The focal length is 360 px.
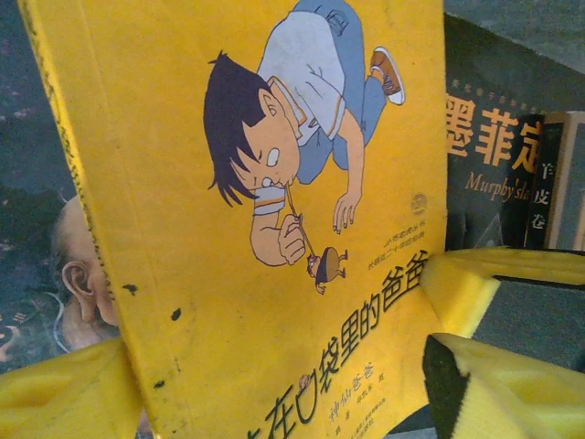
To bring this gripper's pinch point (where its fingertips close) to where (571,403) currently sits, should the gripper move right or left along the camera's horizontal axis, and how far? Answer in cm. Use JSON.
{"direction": "right", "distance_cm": 4.7}

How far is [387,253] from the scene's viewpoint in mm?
146

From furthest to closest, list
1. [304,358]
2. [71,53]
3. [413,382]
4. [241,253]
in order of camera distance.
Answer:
1. [413,382]
2. [304,358]
3. [241,253]
4. [71,53]

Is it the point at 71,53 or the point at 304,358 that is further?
the point at 304,358

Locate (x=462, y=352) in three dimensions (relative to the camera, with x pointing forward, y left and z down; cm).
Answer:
(7.7, -3.8, 2.9)

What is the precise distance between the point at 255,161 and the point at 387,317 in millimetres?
94

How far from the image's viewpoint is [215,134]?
0.293ft

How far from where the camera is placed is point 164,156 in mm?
80

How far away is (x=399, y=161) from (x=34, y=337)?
0.481 feet

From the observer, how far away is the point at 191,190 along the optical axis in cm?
8.6

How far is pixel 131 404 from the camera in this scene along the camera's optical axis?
0.079 meters

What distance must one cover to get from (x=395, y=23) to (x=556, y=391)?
0.408 ft

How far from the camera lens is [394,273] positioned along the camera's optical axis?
0.496ft

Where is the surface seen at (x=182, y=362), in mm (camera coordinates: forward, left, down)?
(87, 26, 34)

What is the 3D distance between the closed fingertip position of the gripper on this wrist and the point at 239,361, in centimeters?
1.6

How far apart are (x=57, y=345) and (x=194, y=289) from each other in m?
0.071

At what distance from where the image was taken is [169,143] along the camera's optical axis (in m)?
0.081

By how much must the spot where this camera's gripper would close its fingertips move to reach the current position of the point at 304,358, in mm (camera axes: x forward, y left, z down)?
(26, -4, 11)

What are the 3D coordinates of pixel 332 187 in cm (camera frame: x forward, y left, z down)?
(12.3, -1.5, -1.1)

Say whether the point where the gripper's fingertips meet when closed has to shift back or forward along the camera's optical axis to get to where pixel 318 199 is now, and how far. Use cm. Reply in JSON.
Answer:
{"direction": "forward", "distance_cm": 2.6}

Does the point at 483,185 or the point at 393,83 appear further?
the point at 483,185

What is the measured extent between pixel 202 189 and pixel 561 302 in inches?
4.76

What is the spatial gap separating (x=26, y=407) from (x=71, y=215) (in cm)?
7.1

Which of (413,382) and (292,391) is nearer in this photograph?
(292,391)

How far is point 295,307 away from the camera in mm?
115

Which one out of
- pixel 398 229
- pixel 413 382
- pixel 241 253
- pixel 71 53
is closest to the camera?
pixel 71 53

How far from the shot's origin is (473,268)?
143 mm
